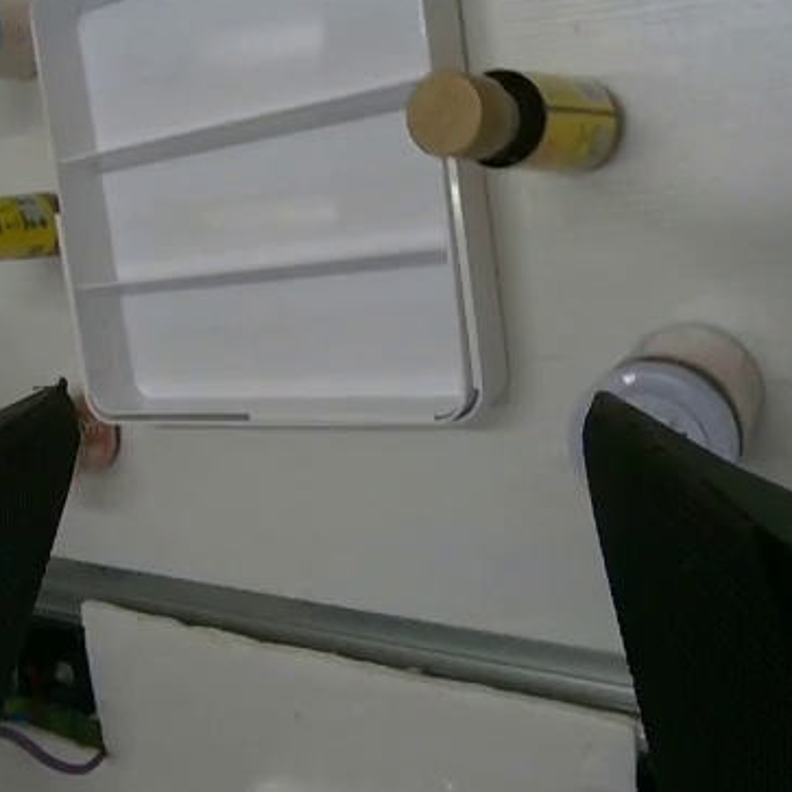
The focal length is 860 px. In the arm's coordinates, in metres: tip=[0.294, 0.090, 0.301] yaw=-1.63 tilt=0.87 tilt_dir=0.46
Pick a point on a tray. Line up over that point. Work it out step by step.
Tray: pixel (273, 265)
Where the gripper would land: (671, 265)
Offset right in the picture ≈ -0.215 m
Offset up in the picture ≈ -0.011 m
Picture right, in the arm's axes = (cos(yaw), sin(yaw)) = (cos(-1.63), sin(-1.63)) = (-0.059, -0.998)
Picture up, in the arm's axes = (-sin(yaw), cos(yaw)) = (0.998, -0.059)
Move = offset right × picture right + offset up × picture up = -0.215 × (-0.059, -0.998) + (-0.011) × (0.998, -0.059) = (0.002, 0.215) m
Goal = tip + move = (0.294, 0.090) + (0.002, 0.215) = (0.296, 0.305) m
Length of the move = √(0.002² + 0.215²) = 0.215 m
Lined up before moving (within 0.02 m)? 0.215 ≥ 0.02, so no
